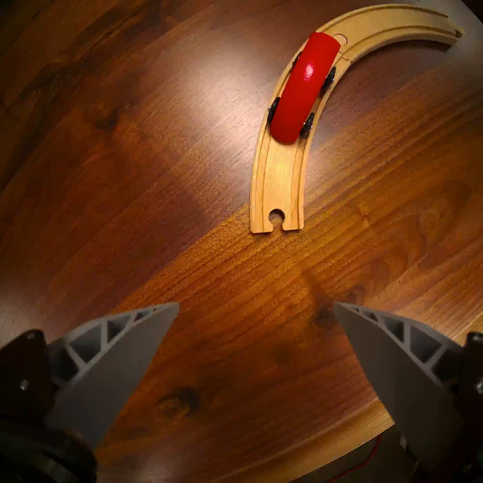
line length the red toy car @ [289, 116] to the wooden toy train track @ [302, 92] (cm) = 1.8
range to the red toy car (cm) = 15.7
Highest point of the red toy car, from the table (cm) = 3.8
